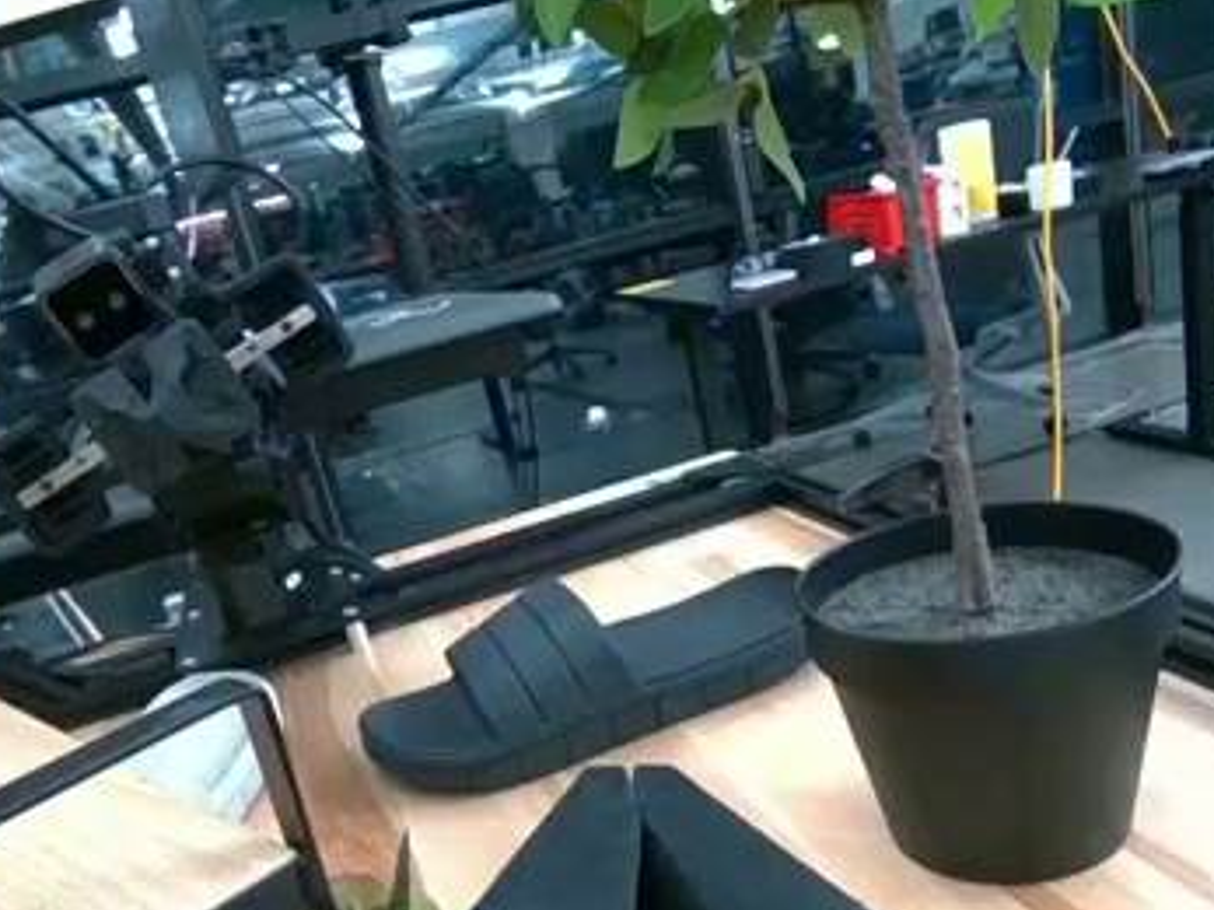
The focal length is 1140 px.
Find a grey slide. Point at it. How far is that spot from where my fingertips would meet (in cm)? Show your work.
Where the fingertips would meet: pixel (640, 811), depth: about 10.9 cm
Grey slide: pixel (561, 687), depth: about 53.3 cm
Forward = object depth - fingertip depth = 53.3 - 10.9 = 42.4 cm
Right of the fingertips: about 0.4 cm
Down from the fingertips: about 1.4 cm
Total distance = sqrt(forward^2 + right^2 + down^2) = sqrt(42.4^2 + 0.4^2 + 1.4^2) = 42.4 cm
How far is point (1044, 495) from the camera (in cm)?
333.1
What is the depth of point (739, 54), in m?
0.31
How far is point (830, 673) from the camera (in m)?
0.39
